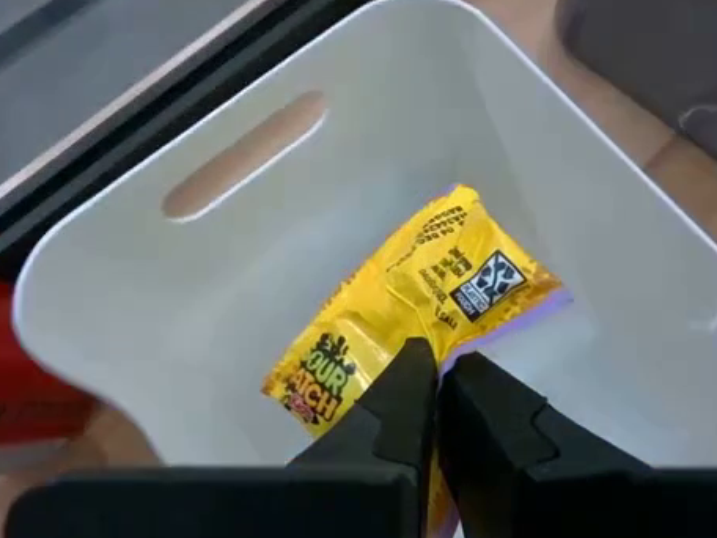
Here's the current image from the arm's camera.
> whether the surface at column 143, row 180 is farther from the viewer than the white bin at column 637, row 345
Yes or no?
No
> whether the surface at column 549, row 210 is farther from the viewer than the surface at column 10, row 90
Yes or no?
No
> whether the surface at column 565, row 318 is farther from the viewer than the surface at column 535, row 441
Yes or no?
Yes
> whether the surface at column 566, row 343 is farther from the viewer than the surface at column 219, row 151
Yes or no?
Yes
